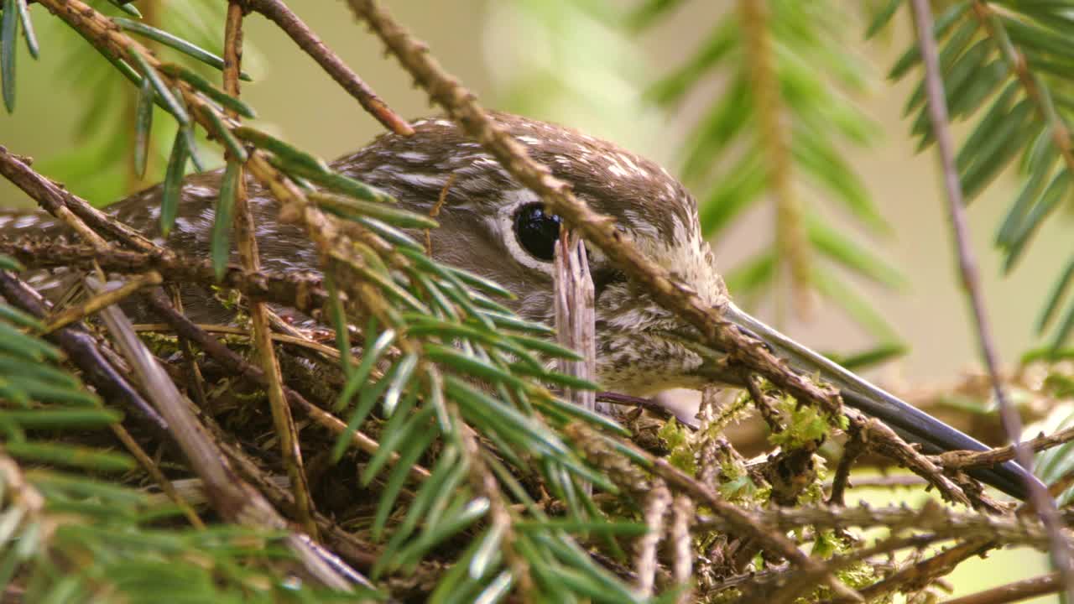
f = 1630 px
From the lens, the twig near x=897, y=523 is about 151 mm away.
The thin branch near x=210, y=455 has a depth from the camera of 154 mm.
The photo places the point at x=323, y=487 at a depth of 180 mm.
From the lens, the point at x=301, y=288 is about 154 mm away.
As for the point at x=434, y=322 and the point at x=972, y=58, the farther away is the point at x=972, y=58.
